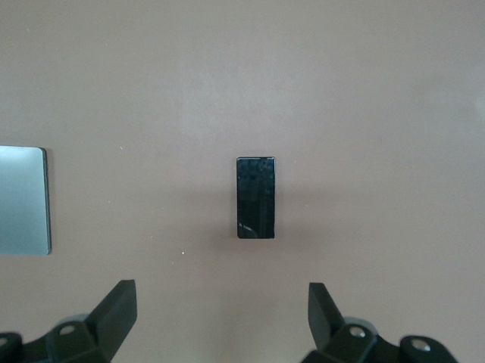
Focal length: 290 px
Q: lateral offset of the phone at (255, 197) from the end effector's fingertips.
3.6 centimeters right

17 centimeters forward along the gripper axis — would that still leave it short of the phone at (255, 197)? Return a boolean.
True

